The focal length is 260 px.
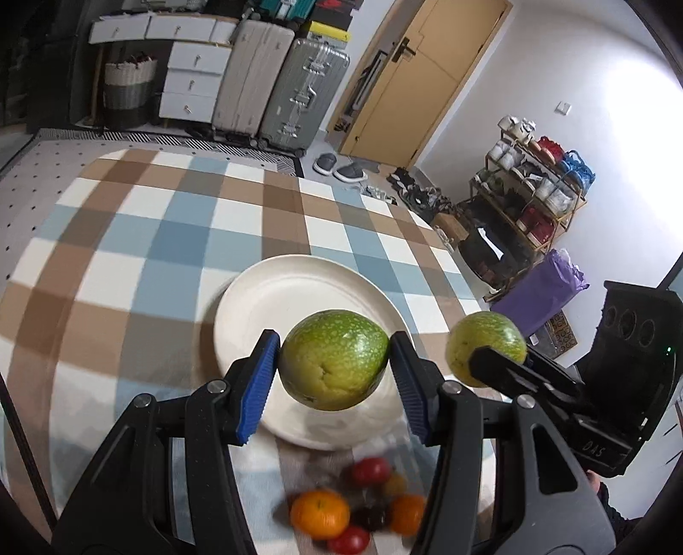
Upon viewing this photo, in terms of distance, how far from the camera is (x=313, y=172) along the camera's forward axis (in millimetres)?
1537

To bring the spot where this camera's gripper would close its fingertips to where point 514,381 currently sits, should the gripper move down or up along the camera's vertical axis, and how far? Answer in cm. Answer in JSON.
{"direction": "down", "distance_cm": 2.5}

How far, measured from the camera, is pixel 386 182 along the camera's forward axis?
76.19 inches

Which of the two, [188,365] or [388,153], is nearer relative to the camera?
[188,365]

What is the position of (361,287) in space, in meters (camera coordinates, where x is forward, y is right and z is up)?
(0.305, 0.032, -0.023)

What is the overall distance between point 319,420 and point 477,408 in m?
0.16

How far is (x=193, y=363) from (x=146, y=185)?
0.874 ft

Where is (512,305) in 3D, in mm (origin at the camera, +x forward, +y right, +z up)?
(1225, 1006, -212)

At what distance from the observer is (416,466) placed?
0.638 ft

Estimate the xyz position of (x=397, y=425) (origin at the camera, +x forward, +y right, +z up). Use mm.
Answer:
(222, 63, -157)

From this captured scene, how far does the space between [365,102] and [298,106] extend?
613mm

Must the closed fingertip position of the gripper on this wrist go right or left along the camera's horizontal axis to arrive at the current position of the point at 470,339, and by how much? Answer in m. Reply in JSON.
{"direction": "right", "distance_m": 0.077}

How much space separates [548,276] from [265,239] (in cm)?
136.8

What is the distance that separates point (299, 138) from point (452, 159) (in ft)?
4.62

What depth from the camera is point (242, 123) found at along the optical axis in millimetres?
1335

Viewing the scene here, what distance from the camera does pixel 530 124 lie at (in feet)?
3.58

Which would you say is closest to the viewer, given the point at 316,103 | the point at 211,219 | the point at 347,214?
the point at 211,219

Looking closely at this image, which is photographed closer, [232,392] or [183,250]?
[232,392]

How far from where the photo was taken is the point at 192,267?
0.25 m

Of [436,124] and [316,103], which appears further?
[436,124]

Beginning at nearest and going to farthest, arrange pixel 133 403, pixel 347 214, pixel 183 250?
pixel 133 403 → pixel 183 250 → pixel 347 214

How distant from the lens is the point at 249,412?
2.95 inches

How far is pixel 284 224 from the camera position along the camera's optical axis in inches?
14.05

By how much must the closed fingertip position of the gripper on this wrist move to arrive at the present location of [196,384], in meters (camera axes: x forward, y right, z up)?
(0.044, -0.110, -0.059)

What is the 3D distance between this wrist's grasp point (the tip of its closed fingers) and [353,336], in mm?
27

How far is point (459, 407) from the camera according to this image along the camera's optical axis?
7.0 cm

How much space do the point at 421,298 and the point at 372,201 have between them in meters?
0.24
